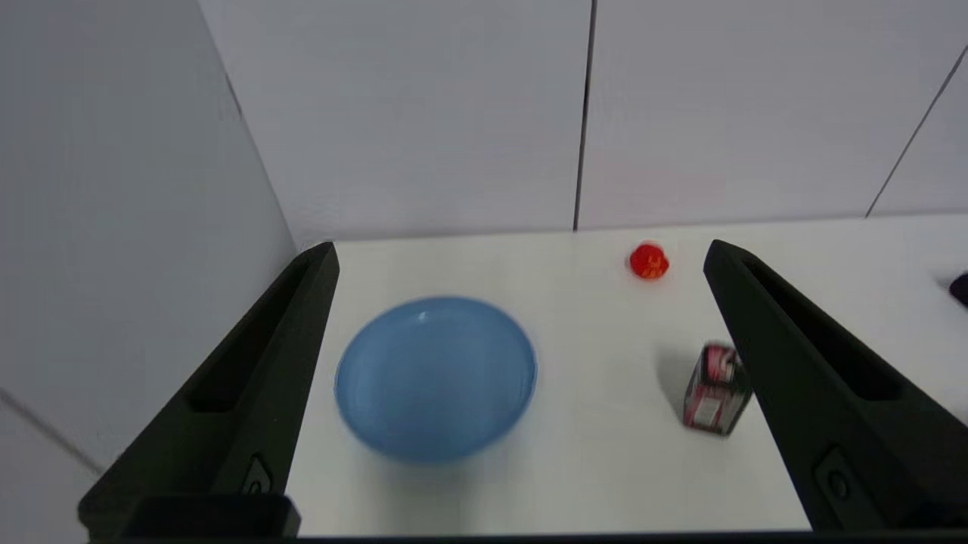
Input: Confirm or deny: the blue bowl is wider than 4 inches.
Output: yes
Input: The blue bowl — depth?
Output: ~20.1 inches
